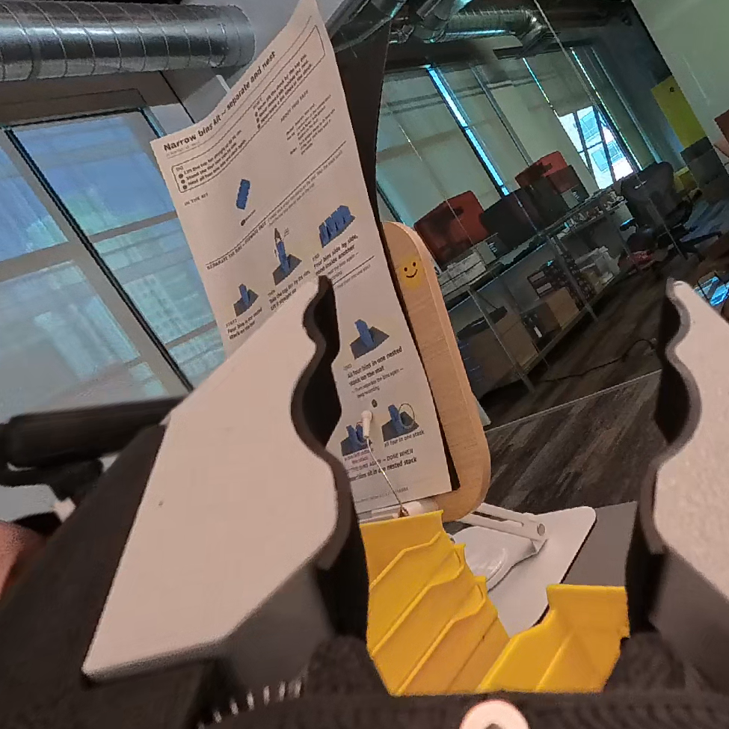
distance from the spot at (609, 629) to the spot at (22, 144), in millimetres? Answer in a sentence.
That's roughly 3909 millimetres.
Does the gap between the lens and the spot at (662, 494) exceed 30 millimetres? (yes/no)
yes
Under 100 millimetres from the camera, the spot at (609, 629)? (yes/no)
no
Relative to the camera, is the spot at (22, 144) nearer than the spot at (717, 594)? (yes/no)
no
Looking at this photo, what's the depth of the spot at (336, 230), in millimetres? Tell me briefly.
Approximately 515 millimetres.
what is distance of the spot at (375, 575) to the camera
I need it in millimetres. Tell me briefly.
About 400 millimetres from the camera.
